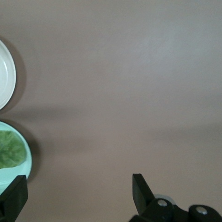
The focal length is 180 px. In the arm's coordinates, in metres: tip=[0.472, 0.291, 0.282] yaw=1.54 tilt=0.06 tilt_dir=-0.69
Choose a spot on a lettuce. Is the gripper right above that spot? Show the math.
Lettuce: at (1, 150)
Going straight down, the gripper lands at: (91, 117)
Error right in the picture ≈ -0.226 m
Error up in the picture ≈ -0.081 m
Picture right, in the arm's axes = (cos(yaw), sin(yaw)) = (cos(1.54), sin(1.54)) = (0.031, 1.000)
Picture up, in the arm's axes = (-sin(yaw), cos(yaw)) = (-1.000, 0.031)
Move = error right · picture right + error up · picture up = -0.226 · (0.031, 1.000) + (-0.081) · (-1.000, 0.031) = (0.074, -0.229) m
New position = tip + move = (0.472, 0.291) + (0.074, -0.229) = (0.546, 0.062) m
Length of the move = √(0.074² + (-0.229)²) = 0.241 m
Lined up (within 0.02 m)? 0.241 ≥ 0.02, so no
